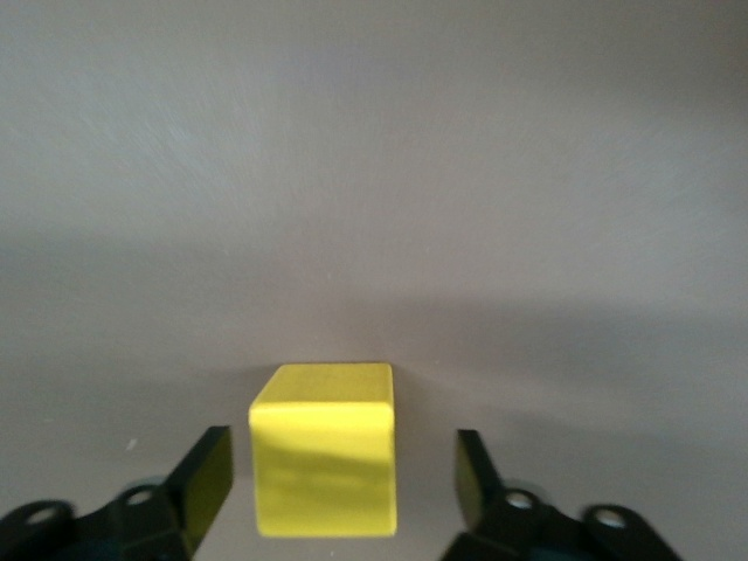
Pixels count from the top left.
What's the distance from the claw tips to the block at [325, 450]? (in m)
0.011 m.
